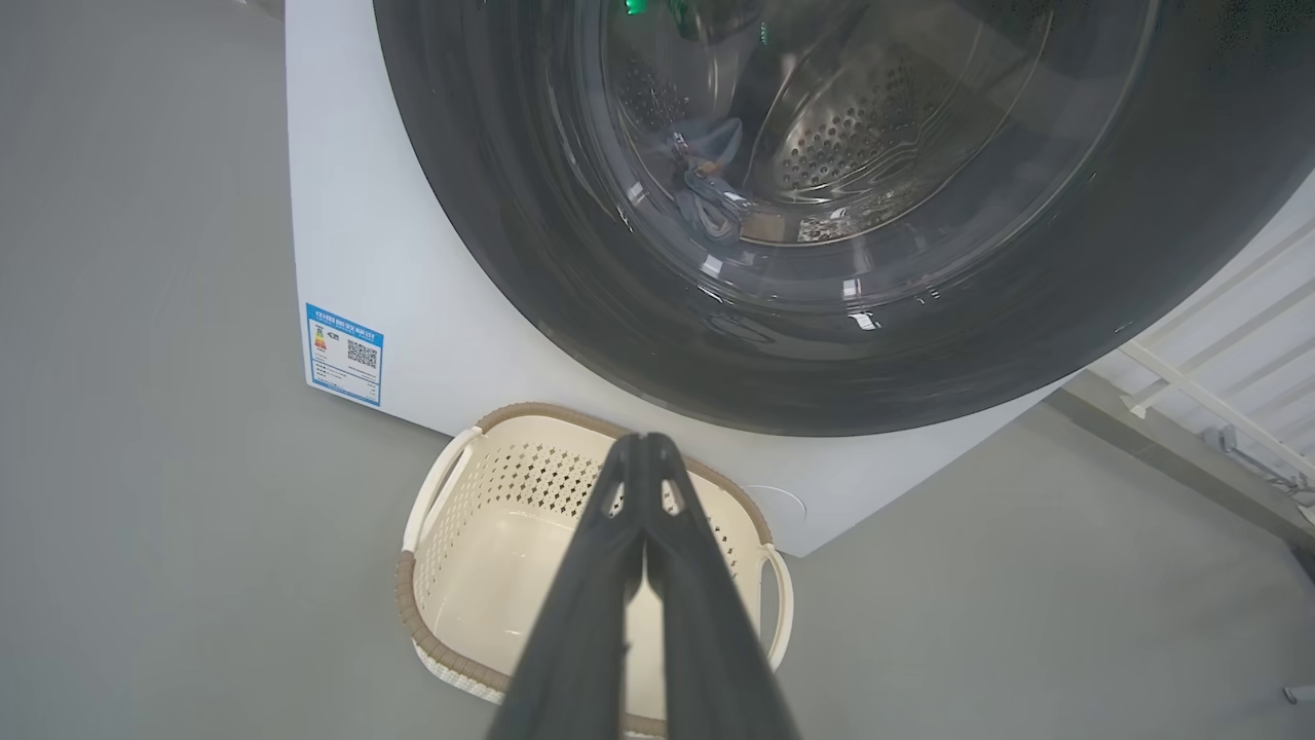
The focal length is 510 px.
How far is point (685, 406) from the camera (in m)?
0.37
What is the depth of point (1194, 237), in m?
0.26
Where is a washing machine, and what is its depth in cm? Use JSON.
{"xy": [919, 191], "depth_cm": 33.7}
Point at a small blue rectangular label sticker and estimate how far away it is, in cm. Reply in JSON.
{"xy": [344, 342], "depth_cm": 42.2}
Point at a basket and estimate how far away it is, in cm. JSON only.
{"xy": [509, 481], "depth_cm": 47.0}
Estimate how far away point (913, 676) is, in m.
0.56
